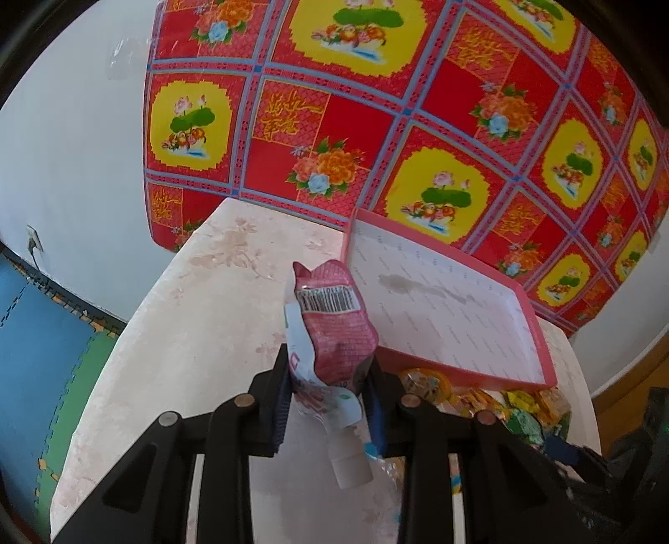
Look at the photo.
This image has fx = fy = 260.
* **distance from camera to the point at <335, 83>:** 18 centimetres
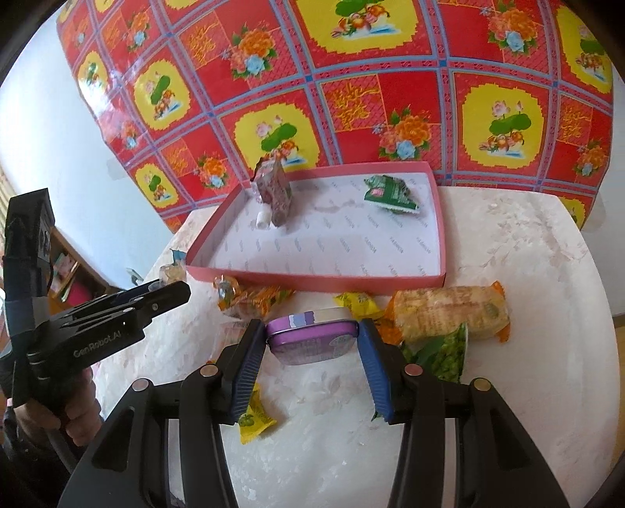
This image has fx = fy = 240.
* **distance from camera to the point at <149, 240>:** 61 centimetres
